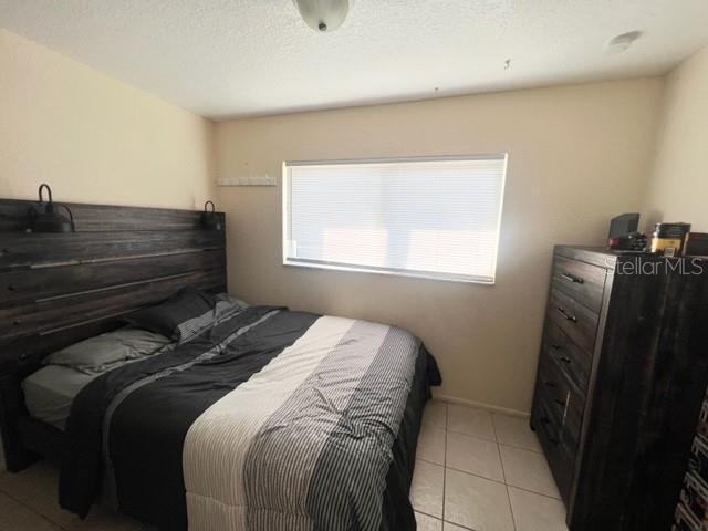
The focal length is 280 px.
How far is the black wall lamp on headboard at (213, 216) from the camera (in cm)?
255.1
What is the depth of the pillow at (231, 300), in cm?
257.6
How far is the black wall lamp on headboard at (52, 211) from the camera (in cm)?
147.9
